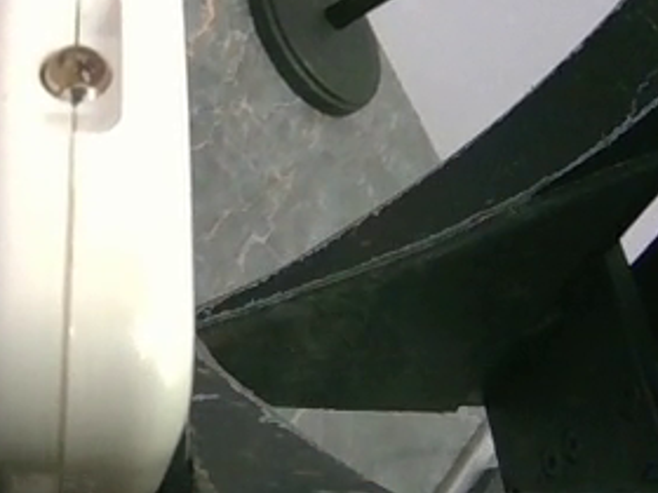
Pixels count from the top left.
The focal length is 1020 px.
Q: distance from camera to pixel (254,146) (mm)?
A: 562
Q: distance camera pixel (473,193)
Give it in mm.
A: 170
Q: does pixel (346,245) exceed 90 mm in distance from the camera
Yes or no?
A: yes
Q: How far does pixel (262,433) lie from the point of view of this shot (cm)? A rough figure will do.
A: 9
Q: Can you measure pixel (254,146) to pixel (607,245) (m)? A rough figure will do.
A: 0.40
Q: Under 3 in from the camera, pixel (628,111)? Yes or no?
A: no
